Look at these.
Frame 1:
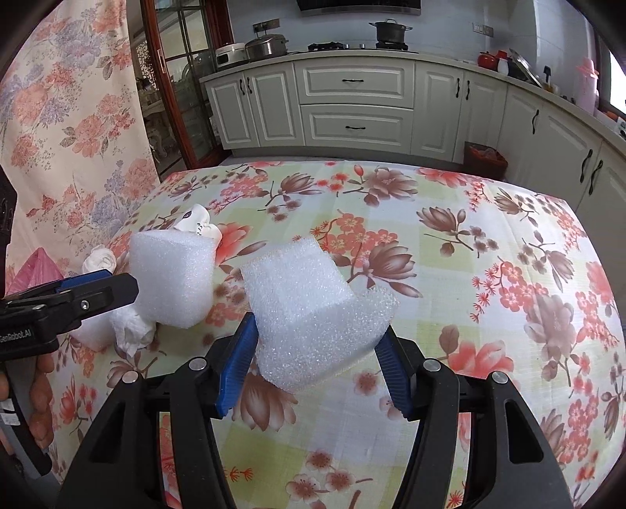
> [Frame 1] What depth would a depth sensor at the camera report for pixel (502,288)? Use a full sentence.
In camera coordinates, pixel (502,288) has a depth of 17.6 cm.
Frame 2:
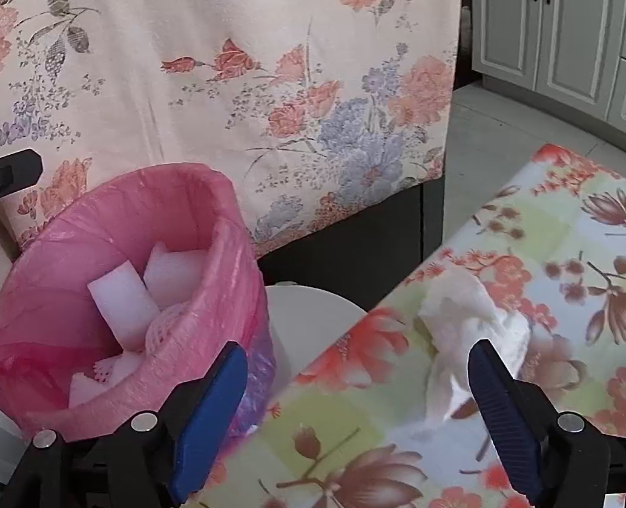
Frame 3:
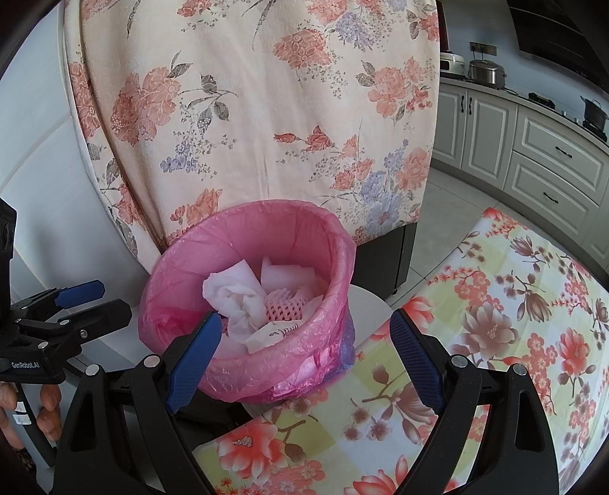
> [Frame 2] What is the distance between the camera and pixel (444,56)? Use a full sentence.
Pixel (444,56) has a depth from the camera of 47.7 cm.
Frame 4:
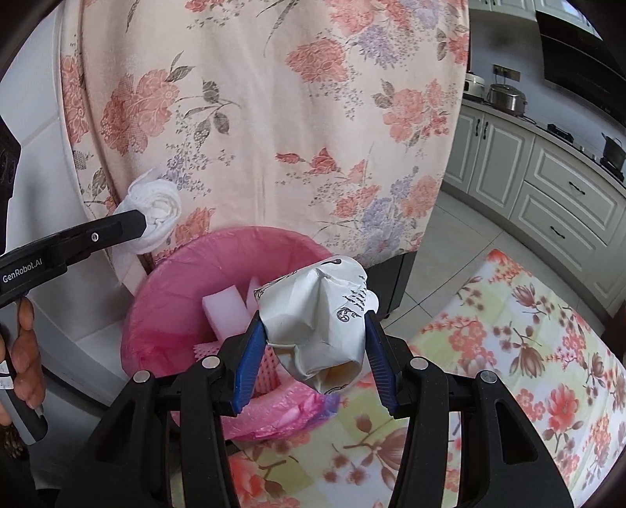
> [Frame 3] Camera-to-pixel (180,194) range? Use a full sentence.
The estimated depth of pixel (180,194) from the camera is 26.9 cm.
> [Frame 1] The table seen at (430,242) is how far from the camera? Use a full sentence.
The table seen at (430,242) is at a depth of 22.3 cm.
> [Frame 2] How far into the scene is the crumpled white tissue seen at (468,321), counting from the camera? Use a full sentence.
Measured from the camera, the crumpled white tissue seen at (468,321) is 18.6 cm away.
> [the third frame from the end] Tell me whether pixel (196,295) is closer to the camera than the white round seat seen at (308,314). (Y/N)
Y
